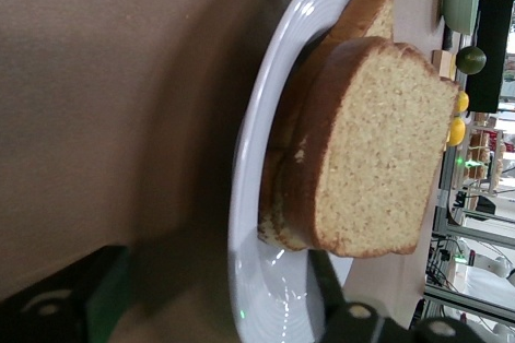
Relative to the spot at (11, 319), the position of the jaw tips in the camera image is higher.
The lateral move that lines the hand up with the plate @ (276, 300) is 0.027 metres to the right.
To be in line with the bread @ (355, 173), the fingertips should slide 0.062 metres to the right.
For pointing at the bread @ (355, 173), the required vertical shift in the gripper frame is up.
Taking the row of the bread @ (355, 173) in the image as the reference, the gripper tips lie below it.
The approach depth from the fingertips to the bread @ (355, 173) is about 0.034 metres.
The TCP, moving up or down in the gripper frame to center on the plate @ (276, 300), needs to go 0.036 metres down.
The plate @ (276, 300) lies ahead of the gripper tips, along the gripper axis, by 0.051 metres.
